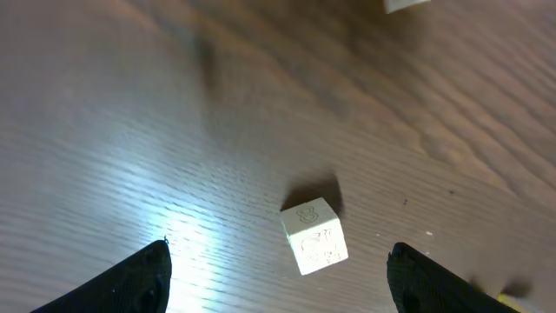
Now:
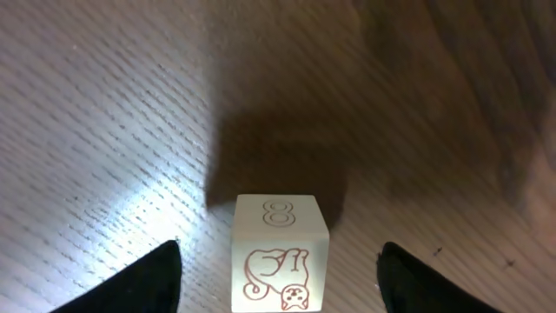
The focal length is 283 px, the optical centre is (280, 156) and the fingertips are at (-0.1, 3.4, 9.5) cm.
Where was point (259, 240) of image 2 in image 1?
[303, 232]
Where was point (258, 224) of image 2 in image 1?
[299, 224]
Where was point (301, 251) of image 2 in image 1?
[327, 230]
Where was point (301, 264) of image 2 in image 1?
[329, 237]
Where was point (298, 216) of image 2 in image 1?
[318, 212]
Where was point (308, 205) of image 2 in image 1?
[322, 204]
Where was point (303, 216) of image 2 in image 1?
[321, 212]
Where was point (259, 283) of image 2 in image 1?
[311, 254]
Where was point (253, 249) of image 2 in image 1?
[302, 238]
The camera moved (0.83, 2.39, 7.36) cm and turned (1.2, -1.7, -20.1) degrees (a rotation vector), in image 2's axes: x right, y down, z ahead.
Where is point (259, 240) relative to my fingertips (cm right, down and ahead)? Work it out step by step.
Same point in image 1: (303, 232)
Lens distortion: small
Corrected for the turn = (303, 232) rotated by (-1.2, 1.7, 20.1) degrees = (283, 243)
Shift in x = 283 - 259 = 24 px
Pixels from centre = 283 - 280 = 3 px
Depth = (focal length · move right - pixels from centre · move ahead) / shift = (283 · 0.83 - 3 · 7.36) / 24 = (234.89 - 22.08) / 24 = 212.81 / 24 = 8.9 cm
Right of the camera = (x - centre x) · depth / focal length = (259 - 280) · 8.9 / 283 = -0.7 cm
Down from the camera = (y - centre y) · depth / focal length = (240 - 156) · 8.9 / 283 = 2.6 cm
Offset = (right, down, depth) - fingertips = (-0.7, 2.6, 8.9) - (-0.1, 3.4, 9.5) = (-0.6, -0.8, -0.6) cm
Between the fingers? yes
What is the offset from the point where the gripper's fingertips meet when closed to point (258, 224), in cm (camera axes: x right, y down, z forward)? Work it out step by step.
Same point in image 1: (299, 224)
Lens distortion: small
Corrected for the turn = (299, 224) rotated by (-1.2, 1.7, 20.1) degrees = (282, 234)
Shift in x = 282 - 258 = 24 px
Pixels from centre = 282 - 280 = 2 px
Depth = (focal length · move right - pixels from centre · move ahead) / shift = (283 · 0.83 - 2 · 7.36) / 24 = (234.89 - 14.72) / 24 = 220.17 / 24 = 9.2 cm
Right of the camera = (x - centre x) · depth / focal length = (258 - 280) · 9.2 / 283 = -0.7 cm
Down from the camera = (y - centre y) · depth / focal length = (224 - 156) · 9.2 / 283 = 2.2 cm
Offset = (right, down, depth) - fingertips = (-0.7, 2.2, 9.2) - (-0.1, 3.4, 9.5) = (-0.6, -1.2, -0.3) cm
Between the fingers? maybe
